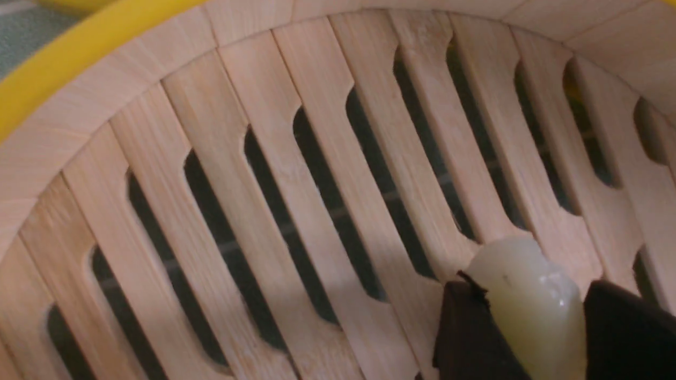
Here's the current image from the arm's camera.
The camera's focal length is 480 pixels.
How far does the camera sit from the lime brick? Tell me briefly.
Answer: I can't tell, because I don't see any lime brick.
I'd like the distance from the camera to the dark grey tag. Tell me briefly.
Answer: I can't see the dark grey tag here.
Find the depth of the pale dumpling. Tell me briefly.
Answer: Roughly 10.7 centimeters from the viewpoint.
